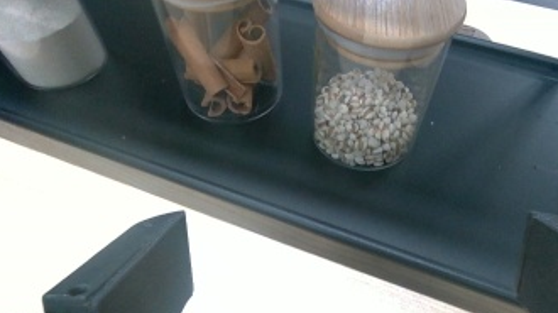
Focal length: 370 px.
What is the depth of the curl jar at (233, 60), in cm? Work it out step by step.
True span ≈ 6.1 cm
Endpoints: (171, 60), (279, 60)
Span in pixels = 279 - 171 = 108 px
Depth = focal length × true span / span in pixels = 370 × 6.1 / 108 = 20.9 cm
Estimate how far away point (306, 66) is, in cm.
26.3
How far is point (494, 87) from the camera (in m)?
0.258
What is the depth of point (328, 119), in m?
0.199
